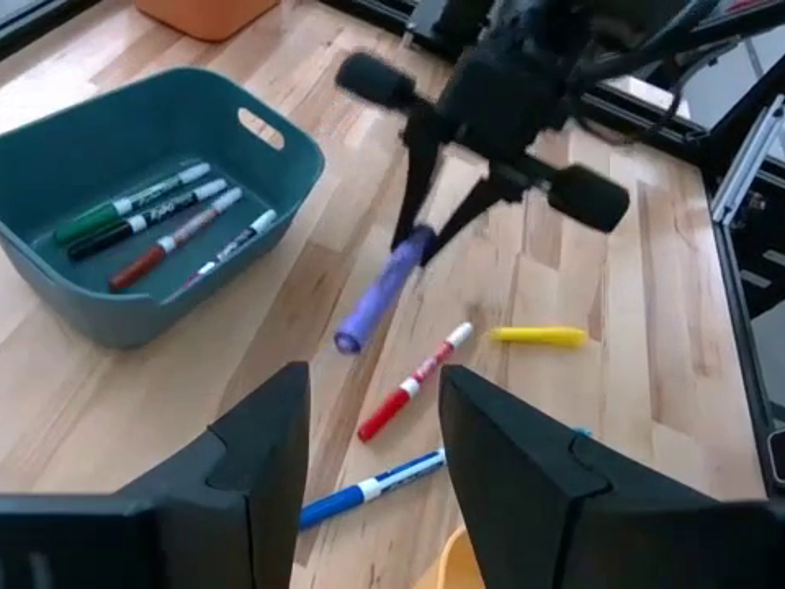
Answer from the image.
Which side of the frame should the arm head for if it wants to avoid the teal bin seen at [54, 246]: right or left?
Options: left | right
right
If an object sitting exactly at the photo's centre swapped places with the teal bin seen at [54, 246], which way would the teal bin seen at [54, 246] move, left or right?
Options: right | left
right
Would a sideways shift to the camera's right take the gripper away from or toward the red marker seen at [411, 380]?
Options: toward | away from
toward
